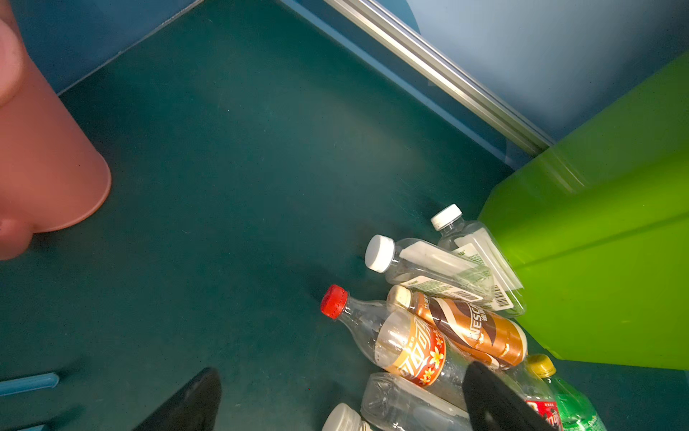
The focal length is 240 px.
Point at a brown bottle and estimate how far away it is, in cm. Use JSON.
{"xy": [482, 333], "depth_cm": 26.8}
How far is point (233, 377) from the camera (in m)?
0.221
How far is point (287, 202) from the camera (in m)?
0.299
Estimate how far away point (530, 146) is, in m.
0.428
